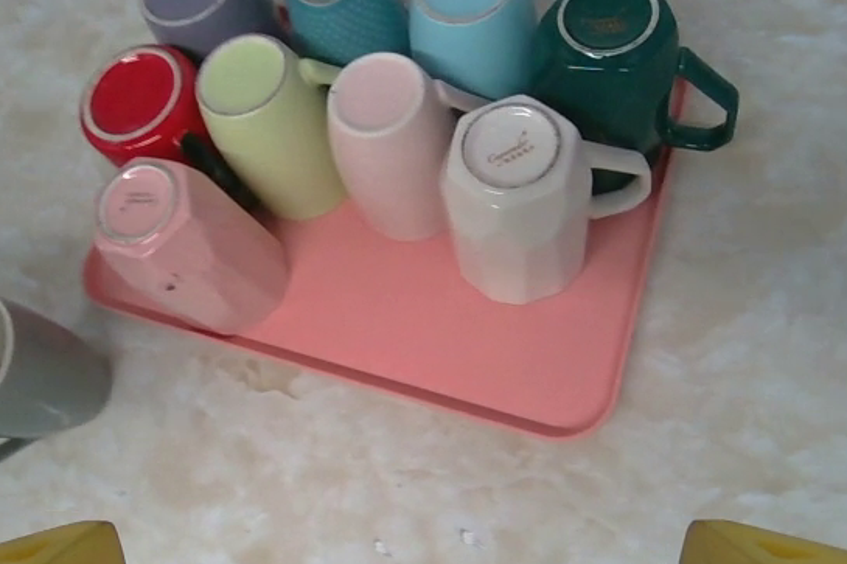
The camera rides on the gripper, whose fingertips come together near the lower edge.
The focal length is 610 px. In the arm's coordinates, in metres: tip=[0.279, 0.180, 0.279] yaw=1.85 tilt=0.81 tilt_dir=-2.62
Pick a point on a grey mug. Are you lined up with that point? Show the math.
Grey mug: at (19, 387)
Going straight down, the gripper lands at: (512, 534)
Gap right in the picture ≈ -0.262 m
Gap up in the picture ≈ 0.077 m
Picture right, in the arm's axes = (cos(yaw), sin(yaw)) = (cos(1.85), sin(1.85)) = (-0.276, 0.961)
Picture up, in the arm's axes = (-sin(yaw), cos(yaw)) = (-0.961, -0.276)
Move = gap right × picture right + gap up × picture up = -0.262 × (-0.276, 0.961) + 0.077 × (-0.961, -0.276) = (-0.002, -0.273) m
New position = tip + move = (0.279, 0.180) + (-0.002, -0.273) = (0.277, -0.093) m
Length of the move = √((-0.002)² + (-0.273)²) = 0.273 m
Lined up (within 0.02 m)? 0.273 ≥ 0.02, so no
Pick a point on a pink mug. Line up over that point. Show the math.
Pink mug: at (392, 120)
Going straight down, the gripper lands at: (512, 534)
Gap right in the picture ≈ -0.041 m
Gap up in the picture ≈ 0.201 m
Picture right, in the arm's axes = (cos(yaw), sin(yaw)) = (cos(1.85), sin(1.85)) = (-0.276, 0.961)
Picture up, in the arm's axes = (-sin(yaw), cos(yaw)) = (-0.961, -0.276)
Move = gap right × picture right + gap up × picture up = -0.041 × (-0.276, 0.961) + 0.201 × (-0.961, -0.276) = (-0.182, -0.095) m
New position = tip + move = (0.279, 0.180) + (-0.182, -0.095) = (0.097, 0.085) m
Length of the move = √((-0.182)² + (-0.095)²) = 0.205 m
Lined up before the move (within 0.02 m)? 0.205 ≥ 0.02, so no
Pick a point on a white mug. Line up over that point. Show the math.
White mug: at (516, 177)
Going straight down, the gripper lands at: (512, 534)
Gap right in the picture ≈ 0.019 m
Gap up in the picture ≈ 0.156 m
Picture right, in the arm's axes = (cos(yaw), sin(yaw)) = (cos(1.85), sin(1.85)) = (-0.276, 0.961)
Picture up, in the arm's axes = (-sin(yaw), cos(yaw)) = (-0.961, -0.276)
Move = gap right × picture right + gap up × picture up = 0.019 × (-0.276, 0.961) + 0.156 × (-0.961, -0.276) = (-0.155, -0.025) m
New position = tip + move = (0.279, 0.180) + (-0.155, -0.025) = (0.124, 0.155) m
Length of the move = √((-0.155)² + (-0.025)²) = 0.157 m
Lined up before the move (within 0.02 m)? 0.157 ≥ 0.02, so no
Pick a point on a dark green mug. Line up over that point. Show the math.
Dark green mug: at (609, 58)
Going straight down, the gripper lands at: (512, 534)
Gap right in the picture ≈ 0.066 m
Gap up in the picture ≈ 0.213 m
Picture right, in the arm's axes = (cos(yaw), sin(yaw)) = (cos(1.85), sin(1.85)) = (-0.276, 0.961)
Picture up, in the arm's axes = (-sin(yaw), cos(yaw)) = (-0.961, -0.276)
Move = gap right × picture right + gap up × picture up = 0.066 × (-0.276, 0.961) + 0.213 × (-0.961, -0.276) = (-0.223, 0.005) m
New position = tip + move = (0.279, 0.180) + (-0.223, 0.005) = (0.056, 0.185) m
Length of the move = √((-0.223)² + 0.005²) = 0.223 m
Lined up before the move (within 0.02 m)? 0.223 ≥ 0.02, so no
